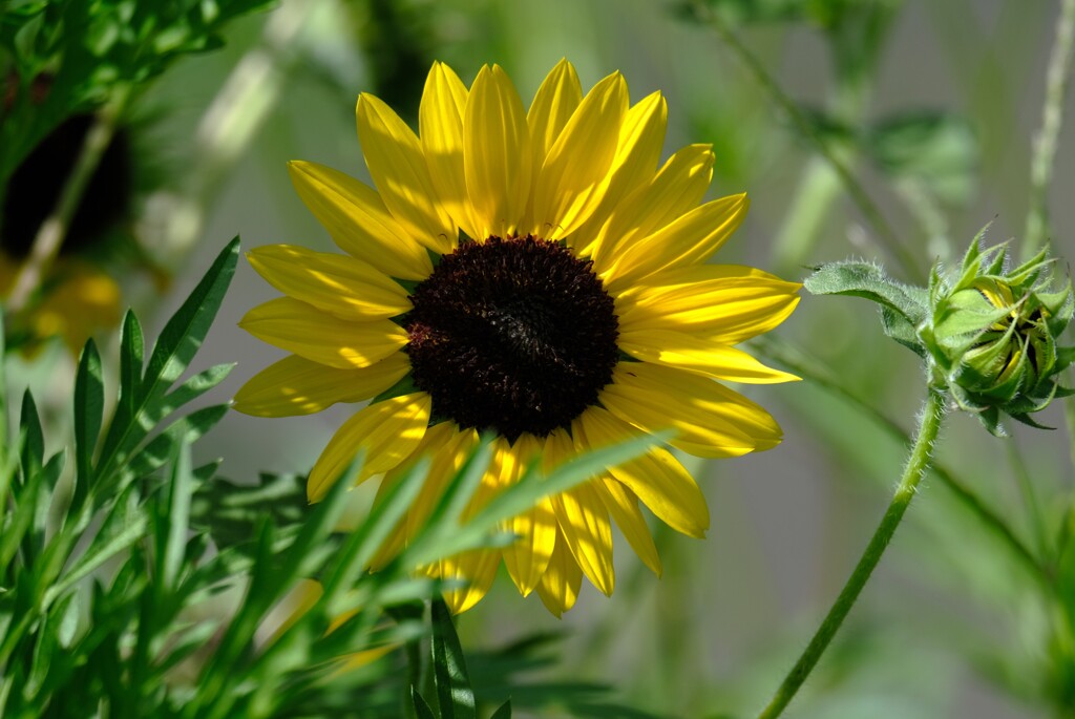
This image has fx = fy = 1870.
**Do you know how wide the flower disc near (511, 336) is? Answer in a sentence.**
I'd put it at 3.7 cm.

**Give me the range from the camera to the flower disc near (511, 336). Answer in a sentence.**
It's 34.6 cm away.

**How far off is the green stem near (867, 555) from whoever took this picture? Tell me briefly.**
Depth: 29.8 cm.

